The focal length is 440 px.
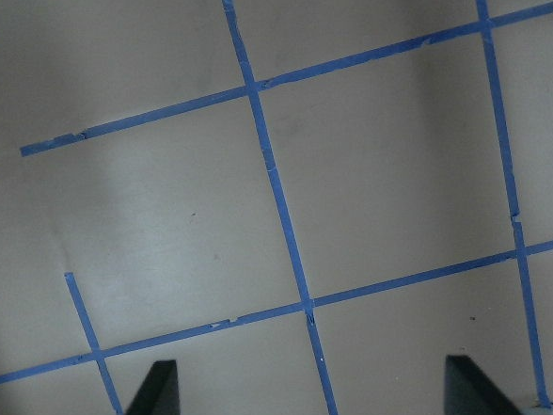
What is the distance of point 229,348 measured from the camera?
500 millimetres

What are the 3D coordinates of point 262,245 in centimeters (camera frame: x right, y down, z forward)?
(-1.5, 4.1, 47.6)

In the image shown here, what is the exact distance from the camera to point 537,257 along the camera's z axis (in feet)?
1.563

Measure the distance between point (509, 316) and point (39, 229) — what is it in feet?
1.733

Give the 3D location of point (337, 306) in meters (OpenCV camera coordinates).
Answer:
(0.068, 0.111, 0.489)

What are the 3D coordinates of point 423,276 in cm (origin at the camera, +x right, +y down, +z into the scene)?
(16.2, 7.6, 48.2)

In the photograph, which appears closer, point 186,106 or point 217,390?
point 186,106

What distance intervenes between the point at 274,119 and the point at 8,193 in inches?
11.61

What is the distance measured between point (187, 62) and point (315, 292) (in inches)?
10.95

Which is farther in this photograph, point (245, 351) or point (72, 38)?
point (245, 351)

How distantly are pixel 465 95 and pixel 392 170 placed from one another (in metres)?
0.104

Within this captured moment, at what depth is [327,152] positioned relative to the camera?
45.7cm

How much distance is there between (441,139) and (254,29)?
8.69 inches

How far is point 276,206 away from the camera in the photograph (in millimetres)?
468

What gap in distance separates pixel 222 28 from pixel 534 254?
40.8cm

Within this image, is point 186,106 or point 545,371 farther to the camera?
point 545,371

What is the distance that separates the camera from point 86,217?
47.2 cm

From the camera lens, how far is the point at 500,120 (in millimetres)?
450

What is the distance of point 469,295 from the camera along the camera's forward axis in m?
0.485

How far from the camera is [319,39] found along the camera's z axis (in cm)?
43.6

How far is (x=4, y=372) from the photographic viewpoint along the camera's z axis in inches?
19.97
